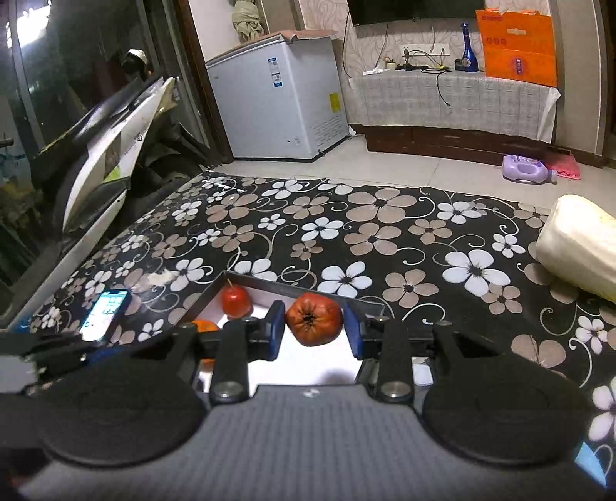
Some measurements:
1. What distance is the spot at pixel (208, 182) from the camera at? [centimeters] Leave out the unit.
65.2
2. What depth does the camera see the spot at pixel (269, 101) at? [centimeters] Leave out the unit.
172.1
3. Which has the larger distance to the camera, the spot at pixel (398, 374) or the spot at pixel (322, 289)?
spot at pixel (322, 289)
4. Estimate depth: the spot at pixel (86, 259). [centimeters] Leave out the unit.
82.6
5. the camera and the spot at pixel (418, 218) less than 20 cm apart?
No.
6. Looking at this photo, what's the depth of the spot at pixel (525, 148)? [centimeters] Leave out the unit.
117.0
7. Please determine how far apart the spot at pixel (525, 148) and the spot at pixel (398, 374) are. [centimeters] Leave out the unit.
165.7
